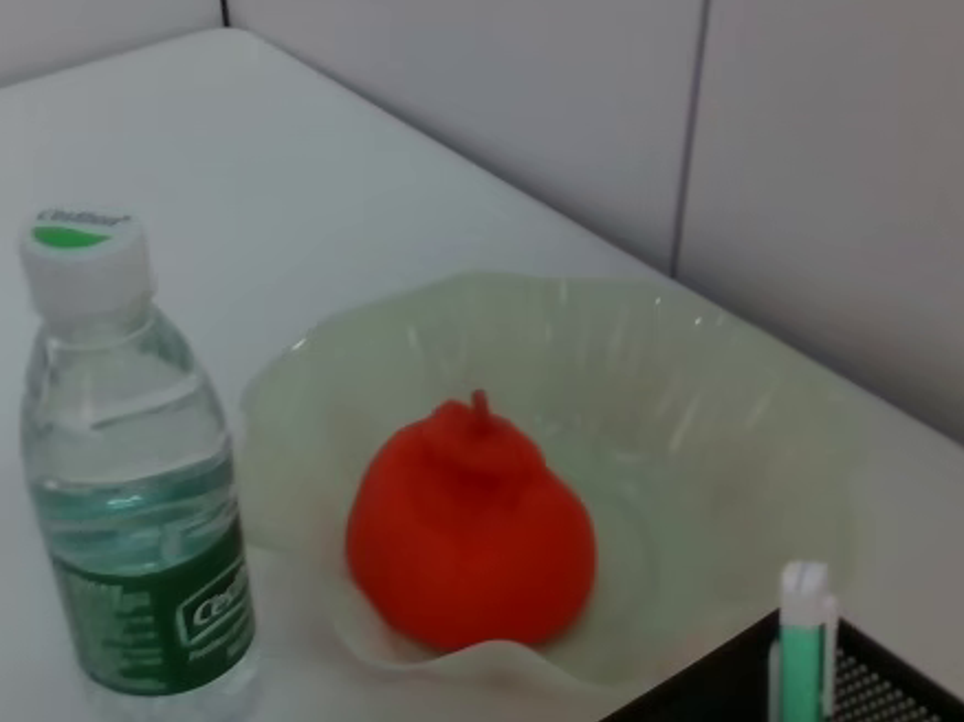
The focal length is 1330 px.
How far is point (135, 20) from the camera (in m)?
0.867
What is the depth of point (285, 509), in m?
0.468
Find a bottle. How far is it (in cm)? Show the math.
Position in the image: (126, 445)
Endpoints: (29, 489), (232, 462)
Size in pixels = sqrt((232 - 29)^2 + (489 - 462)^2) = 205 px
Physical size: about 5.8 cm
Depth = focal length * physical size / size in pixels = 1330 * 5.8 / 205 = 37.6 cm
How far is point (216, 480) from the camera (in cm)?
38.3
